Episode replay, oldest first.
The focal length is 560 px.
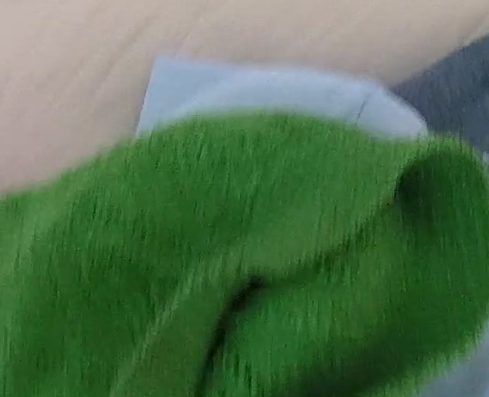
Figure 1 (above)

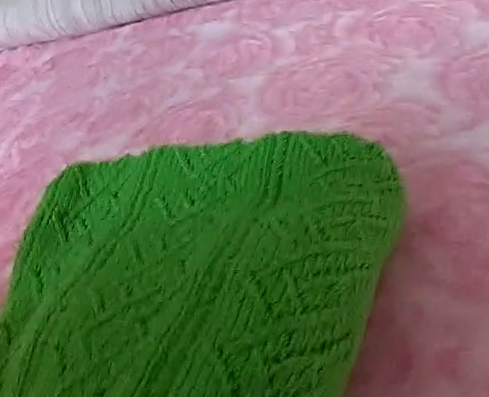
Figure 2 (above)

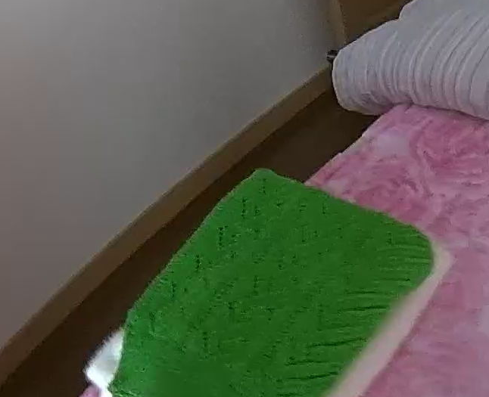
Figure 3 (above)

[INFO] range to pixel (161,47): 56.5 inches
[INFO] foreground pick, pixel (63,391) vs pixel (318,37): pixel (63,391)
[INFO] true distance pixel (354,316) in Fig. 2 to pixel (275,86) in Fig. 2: 12.2 inches
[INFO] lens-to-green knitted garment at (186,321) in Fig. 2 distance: 8.4 inches
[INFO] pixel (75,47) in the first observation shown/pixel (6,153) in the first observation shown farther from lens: pixel (6,153) in the first observation shown
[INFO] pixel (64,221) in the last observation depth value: 54.8 inches
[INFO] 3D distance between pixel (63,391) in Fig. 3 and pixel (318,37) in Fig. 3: 50.1 inches
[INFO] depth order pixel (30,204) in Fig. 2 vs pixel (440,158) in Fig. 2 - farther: pixel (30,204) in Fig. 2
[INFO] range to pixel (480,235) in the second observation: 10.7 inches
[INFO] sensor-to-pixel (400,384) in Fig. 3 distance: 19.3 inches
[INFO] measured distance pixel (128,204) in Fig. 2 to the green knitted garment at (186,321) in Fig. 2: 3.7 inches
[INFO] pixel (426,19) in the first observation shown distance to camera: 12.3 inches
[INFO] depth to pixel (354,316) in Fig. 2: 8.3 inches
